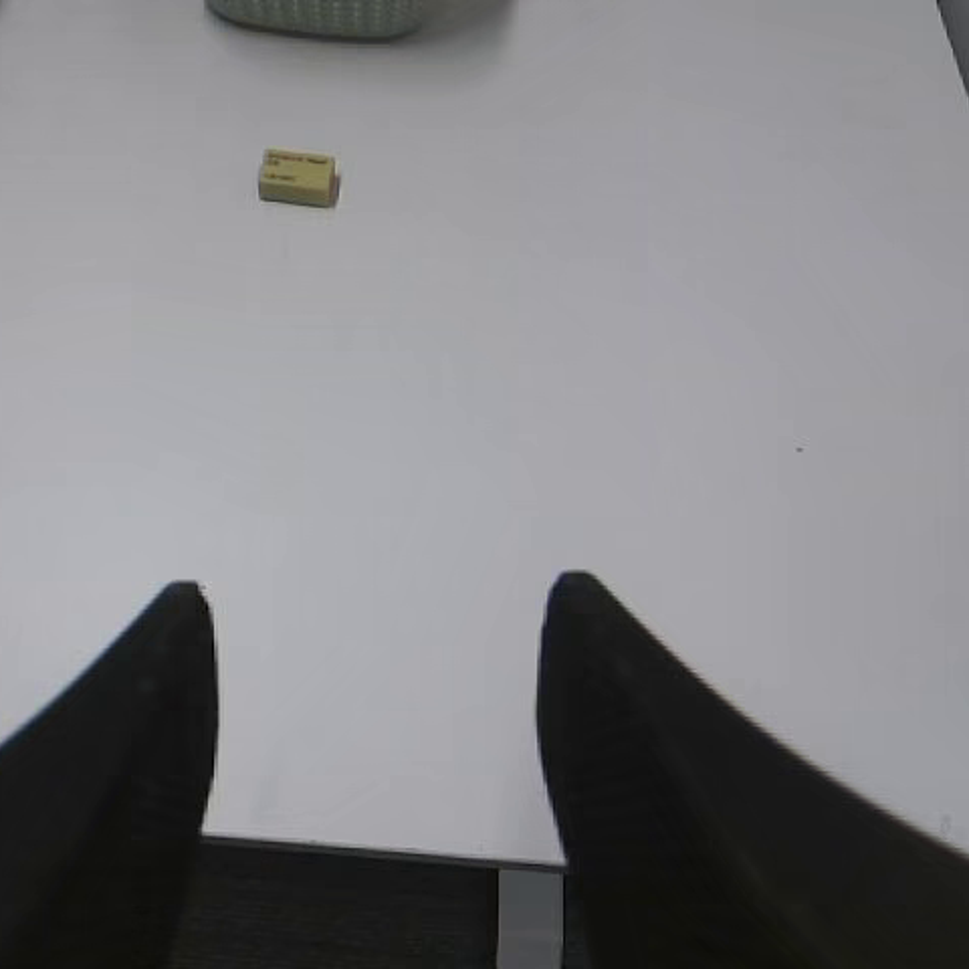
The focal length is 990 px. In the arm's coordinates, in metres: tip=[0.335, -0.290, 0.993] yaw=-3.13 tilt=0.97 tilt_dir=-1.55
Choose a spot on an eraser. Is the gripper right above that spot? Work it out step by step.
Eraser: pixel (293, 176)
Going straight down, the gripper lands at: (382, 890)
Offset right in the image ≈ -0.036 m
Offset up in the image ≈ 0.286 m
Image right, in the arm's axes = (cos(yaw), sin(yaw)) = (cos(-3.13), sin(-3.13)) = (-1.000, -0.012)
Image up, in the arm's axes = (-sin(yaw), cos(yaw)) = (0.012, -1.000)
Move = offset right · image right + offset up · image up = -0.036 · (-1.000, -0.012) + 0.286 · (0.012, -1.000) = (0.039, -0.286) m
Goal = tip + move = (0.335, -0.290) + (0.039, -0.286) = (0.374, -0.576) m
Length of the move = √(0.039² + (-0.286)²) = 0.289 m
Lined up (within 0.02 m)? 0.289 ≥ 0.02, so no
